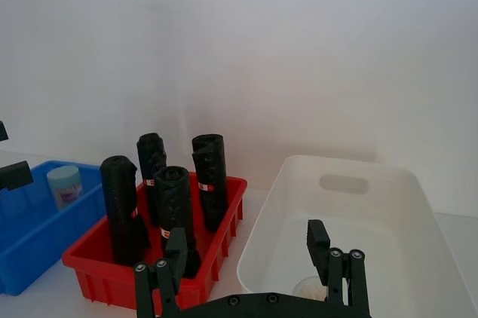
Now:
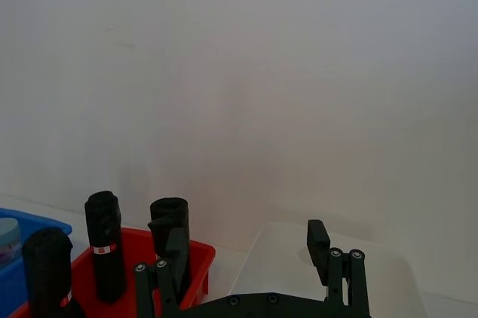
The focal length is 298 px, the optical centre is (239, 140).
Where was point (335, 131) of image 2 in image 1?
[347, 72]
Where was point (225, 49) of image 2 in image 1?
[245, 4]
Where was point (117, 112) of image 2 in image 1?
[150, 72]
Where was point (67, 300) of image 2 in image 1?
[135, 213]
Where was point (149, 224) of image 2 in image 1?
[192, 154]
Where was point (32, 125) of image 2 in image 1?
[73, 91]
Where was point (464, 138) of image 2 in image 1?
[462, 68]
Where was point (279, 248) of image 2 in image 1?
[301, 176]
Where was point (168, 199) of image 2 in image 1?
[206, 135]
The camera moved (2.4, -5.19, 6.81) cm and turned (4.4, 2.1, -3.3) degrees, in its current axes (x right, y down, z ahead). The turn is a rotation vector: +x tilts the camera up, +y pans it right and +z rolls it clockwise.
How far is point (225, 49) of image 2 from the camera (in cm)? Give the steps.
Match in image 1: (245, 4)
Lens distortion: small
With the camera's turn undone = (245, 4) rotated by (-4.4, -2.1, 3.3) degrees = (241, 31)
Parallax in y = 31 - 49 = -18 px
Pixels from centre = 31 - 140 = -109 px
Depth = (focal length · move down - pixels from centre · move ahead) / parallax = (298 · (-5.19) - (-109) · 6.81) / (-18) = (-1546.62 - (-742.29)) / (-18) = -804.33 / (-18) = 44.7 cm
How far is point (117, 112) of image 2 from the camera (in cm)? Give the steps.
Match in image 1: (150, 72)
Lens distortion: small
With the camera's turn undone = (150, 72) rotated by (-4.4, -2.1, 3.3) degrees = (143, 90)
Parallax in x = 143 - 117 = 26 px
Pixels from centre = 143 - 239 = -96 px
Depth = (focal length · move right - pixels from centre · move ahead) / parallax = (298 · 2.4 - (-96) · 6.81) / 26 = (715.2 - (-653.76)) / 26 = 1368.96 / 26 = 52.7 cm
